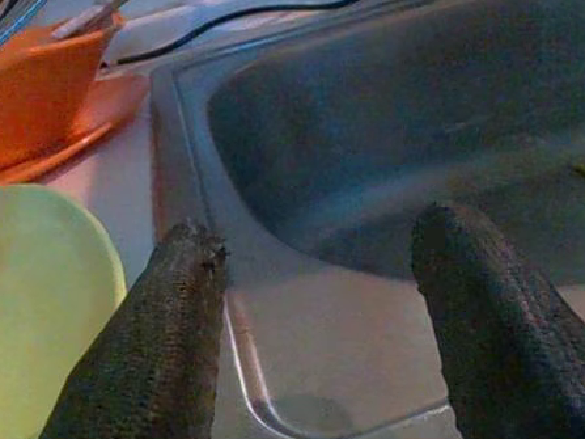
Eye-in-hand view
1. Please tell me the depth of point (323, 209) as seen from the camera.
A. 49 cm B. 96 cm
A
2. Along the viewing direction, how far away is point (344, 151)?
A. 48 cm B. 103 cm C. 23 cm D. 11 cm
A
3. How far does point (371, 126) lie from the point of view of this shot?
A. 220 cm B. 133 cm C. 48 cm D. 80 cm
C
4. Find the distance between point (200, 216) and the camera.
A. 10 cm B. 5 cm C. 23 cm D. 2 cm
C
5. Is the camera closer to point (317, 32) than to point (317, 298)?
A. No B. Yes
A
